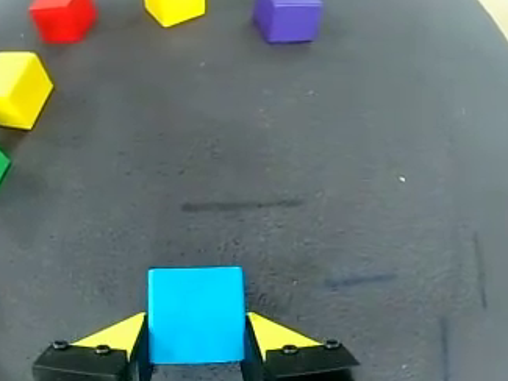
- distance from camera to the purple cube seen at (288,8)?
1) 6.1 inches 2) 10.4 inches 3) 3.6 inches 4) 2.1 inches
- 1)
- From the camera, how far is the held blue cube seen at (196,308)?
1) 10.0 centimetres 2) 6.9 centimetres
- 1)
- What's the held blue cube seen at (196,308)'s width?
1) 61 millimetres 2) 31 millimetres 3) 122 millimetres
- 2)
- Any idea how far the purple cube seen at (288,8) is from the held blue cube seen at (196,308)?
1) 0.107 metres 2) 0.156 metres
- 2)
